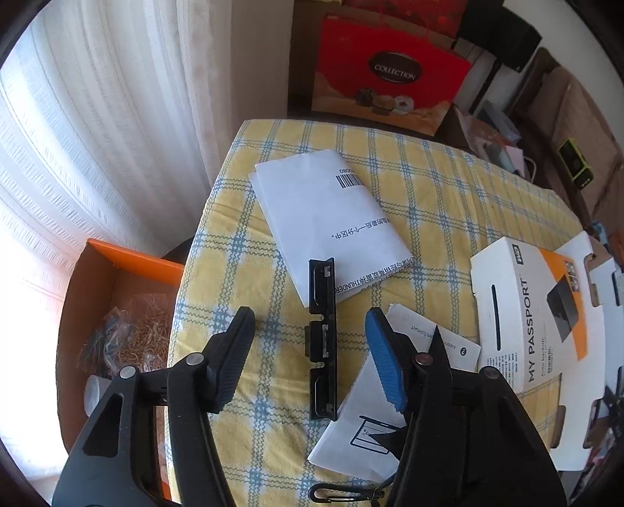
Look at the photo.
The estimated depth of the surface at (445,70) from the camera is 0.344 m.
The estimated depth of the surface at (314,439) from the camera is 0.102 m.
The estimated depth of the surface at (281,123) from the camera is 0.200 m.
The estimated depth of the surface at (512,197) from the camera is 0.203 m.
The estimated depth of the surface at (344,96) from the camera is 0.452 m.
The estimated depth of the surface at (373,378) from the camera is 0.117 m.
